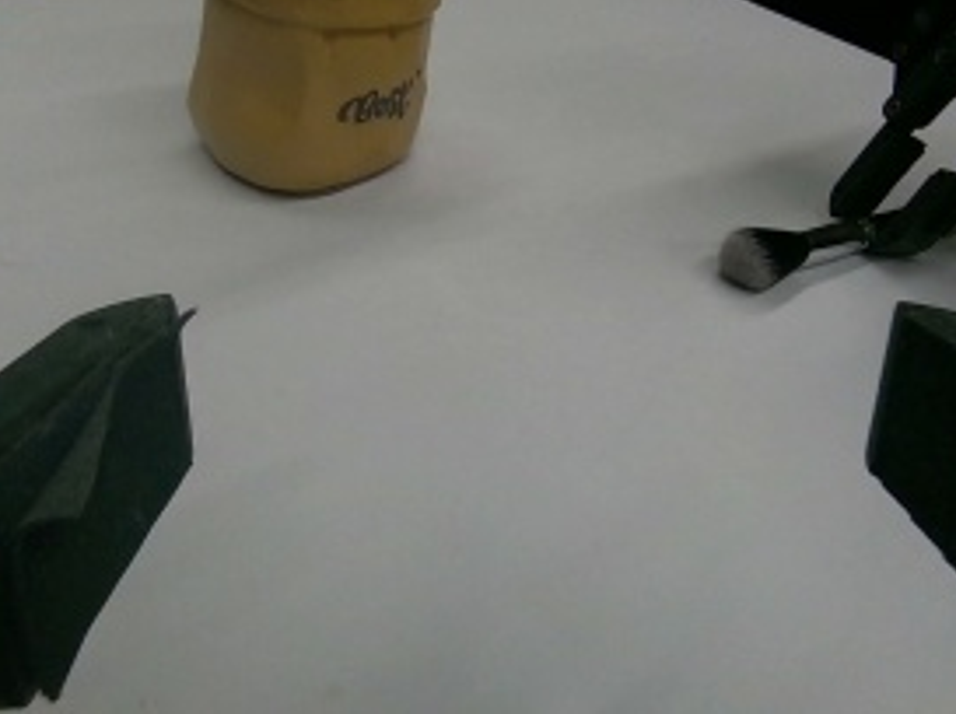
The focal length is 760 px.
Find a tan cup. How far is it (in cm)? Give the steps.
Pixel: (309, 64)
Endpoints: (199, 41), (425, 69)
Size in the image = sqrt((425 - 199)^2 + (69 - 41)^2) = 228 px
Real size: about 7.6 cm
Distance from the camera = focal length * real size / size in the image = 760 * 7.6 / 228 = 25.3 cm
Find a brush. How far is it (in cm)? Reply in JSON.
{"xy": [765, 250], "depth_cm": 26.4}
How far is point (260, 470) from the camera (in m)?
0.174
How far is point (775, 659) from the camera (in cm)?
16.0
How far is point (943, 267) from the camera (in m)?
0.310
